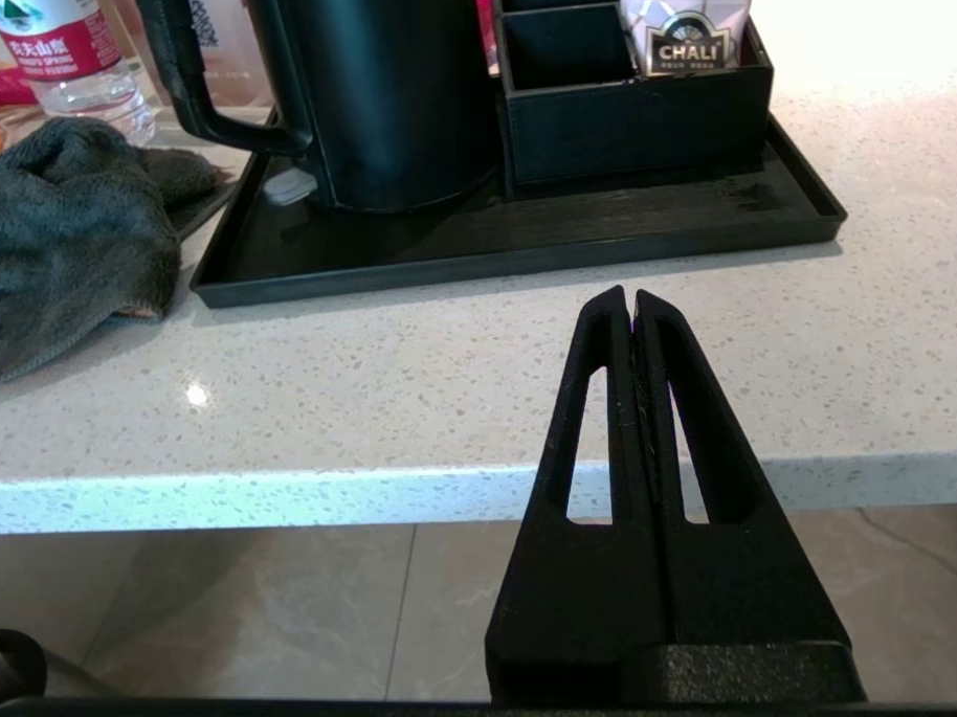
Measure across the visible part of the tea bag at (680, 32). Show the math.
Actual size ~ 7.1 cm
Opposite edges: (630, 32), (742, 32)
Size in the image = 742 - 630 = 112 px
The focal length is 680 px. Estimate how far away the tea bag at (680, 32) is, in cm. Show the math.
Distance = focal length * actual size / size in the image = 680 * 7.1 / 112 = 43.1 cm
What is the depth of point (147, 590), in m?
1.135
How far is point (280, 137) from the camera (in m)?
0.384
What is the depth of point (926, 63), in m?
0.546
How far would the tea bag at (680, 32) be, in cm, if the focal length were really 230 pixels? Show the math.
Distance = focal length * actual size / size in the image = 230 * 7.1 / 112 = 14.6 cm
